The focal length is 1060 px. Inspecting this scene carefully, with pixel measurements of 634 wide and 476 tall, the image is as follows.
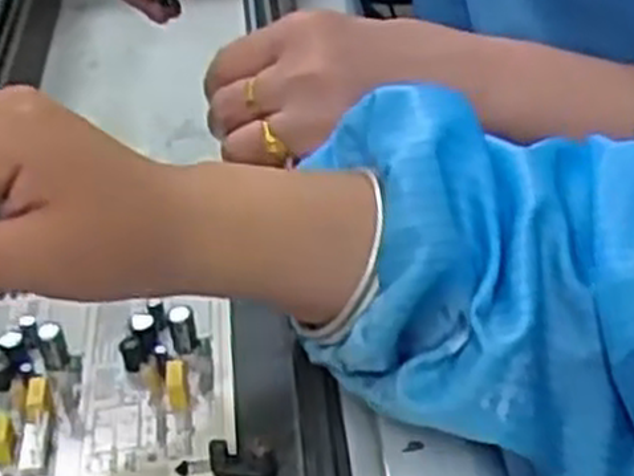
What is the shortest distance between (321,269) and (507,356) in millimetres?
64

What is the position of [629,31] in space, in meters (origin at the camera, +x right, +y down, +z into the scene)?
(0.151, -0.100, 0.503)

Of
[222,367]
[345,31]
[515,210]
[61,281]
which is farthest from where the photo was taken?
[345,31]

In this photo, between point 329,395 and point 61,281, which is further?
point 329,395

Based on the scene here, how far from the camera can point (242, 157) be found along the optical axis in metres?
0.445

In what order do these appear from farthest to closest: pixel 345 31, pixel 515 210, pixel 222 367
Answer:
pixel 345 31 > pixel 222 367 > pixel 515 210

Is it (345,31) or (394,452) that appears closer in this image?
(394,452)

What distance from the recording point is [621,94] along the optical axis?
0.465 meters

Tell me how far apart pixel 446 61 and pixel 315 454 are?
0.196 m

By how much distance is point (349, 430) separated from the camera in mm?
352

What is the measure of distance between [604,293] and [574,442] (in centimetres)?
6.5

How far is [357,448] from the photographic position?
346 millimetres

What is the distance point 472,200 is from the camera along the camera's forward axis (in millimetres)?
340

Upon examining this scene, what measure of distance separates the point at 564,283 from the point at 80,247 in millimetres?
150

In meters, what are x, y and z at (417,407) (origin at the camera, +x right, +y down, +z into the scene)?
(0.031, 0.052, 0.330)

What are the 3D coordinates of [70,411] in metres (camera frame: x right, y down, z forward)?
(-0.086, 0.061, 0.380)

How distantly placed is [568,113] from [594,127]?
0.013 m

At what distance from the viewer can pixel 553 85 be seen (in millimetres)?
471

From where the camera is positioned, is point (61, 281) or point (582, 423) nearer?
point (61, 281)

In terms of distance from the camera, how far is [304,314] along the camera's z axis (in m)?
0.357

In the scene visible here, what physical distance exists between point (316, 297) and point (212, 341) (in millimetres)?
64

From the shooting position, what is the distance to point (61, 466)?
0.360 meters

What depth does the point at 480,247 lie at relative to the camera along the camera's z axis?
339mm
